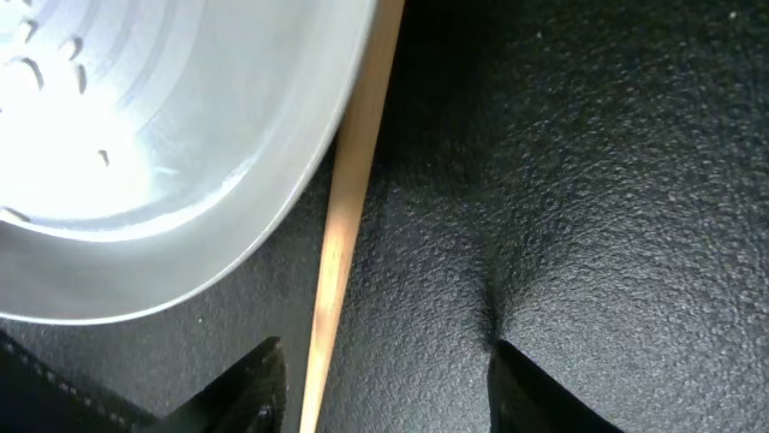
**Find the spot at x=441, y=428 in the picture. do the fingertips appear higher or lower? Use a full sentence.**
In the picture, the fingertips appear higher than the spot at x=441, y=428.

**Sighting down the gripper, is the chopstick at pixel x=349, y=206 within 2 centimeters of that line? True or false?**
false

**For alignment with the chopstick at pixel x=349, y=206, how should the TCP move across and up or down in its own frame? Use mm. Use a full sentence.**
The sideways and vertical offset from the gripper's axis to the chopstick at pixel x=349, y=206 is 7 millimeters left and 36 millimeters up.

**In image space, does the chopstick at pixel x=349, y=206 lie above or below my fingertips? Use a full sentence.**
In the picture, the chopstick at pixel x=349, y=206 is above the fingertips.

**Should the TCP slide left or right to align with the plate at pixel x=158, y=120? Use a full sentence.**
The plate at pixel x=158, y=120 lies to the gripper's left.

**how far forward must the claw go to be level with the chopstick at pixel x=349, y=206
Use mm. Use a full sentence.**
For the fingertips to be even with the chopstick at pixel x=349, y=206, the arm must advance 11 millimeters.

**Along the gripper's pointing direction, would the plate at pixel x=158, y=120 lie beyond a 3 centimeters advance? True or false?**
false

